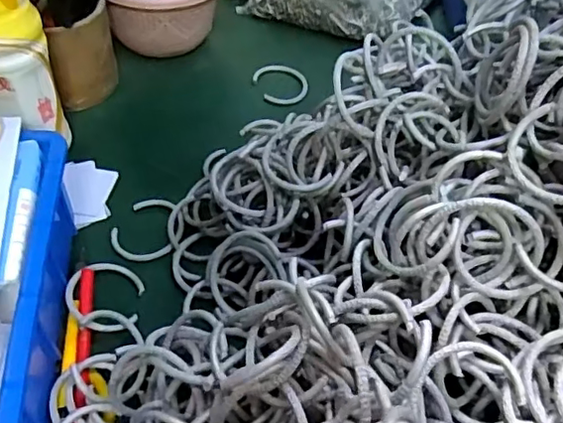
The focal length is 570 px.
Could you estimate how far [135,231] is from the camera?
18.78 inches

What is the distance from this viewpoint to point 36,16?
0.445 m

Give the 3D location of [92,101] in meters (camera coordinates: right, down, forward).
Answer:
(-0.190, -0.110, 0.574)

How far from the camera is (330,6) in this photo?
0.667 metres

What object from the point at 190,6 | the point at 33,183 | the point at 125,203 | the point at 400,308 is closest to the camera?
the point at 400,308

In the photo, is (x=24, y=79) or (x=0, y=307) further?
(x=24, y=79)

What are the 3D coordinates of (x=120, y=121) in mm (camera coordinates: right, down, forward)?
(-160, -89, 566)

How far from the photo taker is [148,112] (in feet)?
1.891

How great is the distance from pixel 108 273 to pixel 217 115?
0.694 feet

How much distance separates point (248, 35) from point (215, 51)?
51 mm

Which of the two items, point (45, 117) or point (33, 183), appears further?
point (45, 117)

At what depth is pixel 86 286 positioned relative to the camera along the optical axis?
419 mm

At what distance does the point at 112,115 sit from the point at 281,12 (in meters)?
0.253

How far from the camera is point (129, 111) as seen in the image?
1.886 ft

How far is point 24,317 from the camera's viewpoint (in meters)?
0.322

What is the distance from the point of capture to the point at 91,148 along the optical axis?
53.8cm

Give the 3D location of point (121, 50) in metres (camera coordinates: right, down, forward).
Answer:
(-0.174, -0.175, 0.620)

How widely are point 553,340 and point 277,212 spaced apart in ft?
0.651

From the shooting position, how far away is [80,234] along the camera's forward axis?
46.7 cm

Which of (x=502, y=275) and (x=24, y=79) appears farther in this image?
(x=24, y=79)

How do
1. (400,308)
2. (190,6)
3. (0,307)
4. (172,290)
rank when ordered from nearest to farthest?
(400,308) < (0,307) < (172,290) < (190,6)

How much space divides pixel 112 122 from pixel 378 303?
366 mm

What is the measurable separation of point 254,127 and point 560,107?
9.26 inches
